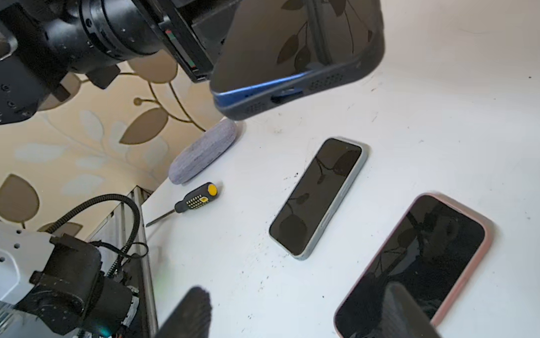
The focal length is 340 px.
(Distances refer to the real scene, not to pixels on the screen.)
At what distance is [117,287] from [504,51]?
0.58 m

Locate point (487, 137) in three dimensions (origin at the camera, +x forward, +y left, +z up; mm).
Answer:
(327, -223, 30)

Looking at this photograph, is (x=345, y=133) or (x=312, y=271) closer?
(x=312, y=271)

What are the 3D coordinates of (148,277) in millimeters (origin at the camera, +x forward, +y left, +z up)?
(568, 185, -152)

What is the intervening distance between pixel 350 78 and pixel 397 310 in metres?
0.07

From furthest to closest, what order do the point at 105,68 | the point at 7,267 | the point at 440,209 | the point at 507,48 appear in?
the point at 7,267 > the point at 507,48 > the point at 440,209 > the point at 105,68

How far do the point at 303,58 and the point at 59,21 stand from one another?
211mm

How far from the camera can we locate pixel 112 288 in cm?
51.2

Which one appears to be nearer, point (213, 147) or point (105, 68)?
point (105, 68)

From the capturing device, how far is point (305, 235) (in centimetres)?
40.2

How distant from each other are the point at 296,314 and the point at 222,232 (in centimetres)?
18.4

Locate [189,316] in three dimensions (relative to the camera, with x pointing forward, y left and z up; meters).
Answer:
(0.089, 0.019, -0.032)

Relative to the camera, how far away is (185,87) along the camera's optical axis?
0.75 metres

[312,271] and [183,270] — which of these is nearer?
[312,271]

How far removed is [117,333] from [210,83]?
0.47 m

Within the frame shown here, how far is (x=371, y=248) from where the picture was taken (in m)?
0.35

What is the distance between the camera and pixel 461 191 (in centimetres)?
31.9

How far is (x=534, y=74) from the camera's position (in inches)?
12.88

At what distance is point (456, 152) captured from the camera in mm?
341

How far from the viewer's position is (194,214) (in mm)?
590

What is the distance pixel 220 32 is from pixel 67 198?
68.6cm

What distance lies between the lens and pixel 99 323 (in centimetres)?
49.6

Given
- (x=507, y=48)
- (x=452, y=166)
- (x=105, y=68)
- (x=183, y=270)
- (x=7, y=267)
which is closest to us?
(x=105, y=68)
